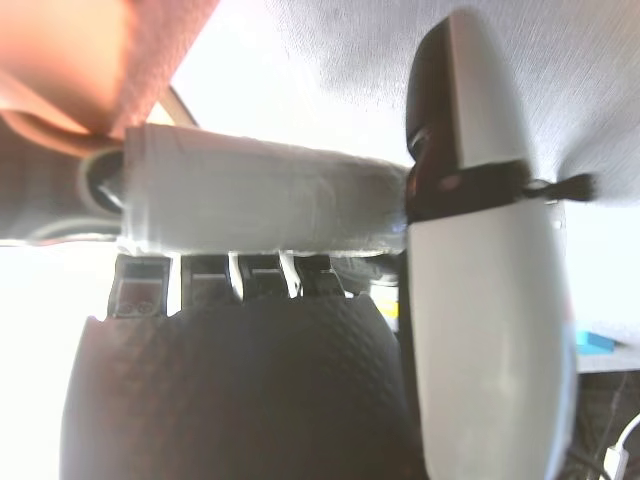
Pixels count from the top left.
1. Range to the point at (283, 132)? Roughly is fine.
21 centimeters
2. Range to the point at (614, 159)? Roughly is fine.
14 centimeters
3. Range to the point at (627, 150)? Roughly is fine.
13 centimeters
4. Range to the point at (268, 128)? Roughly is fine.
21 centimeters
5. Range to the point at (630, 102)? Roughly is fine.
12 centimeters
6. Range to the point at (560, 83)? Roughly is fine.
12 centimeters
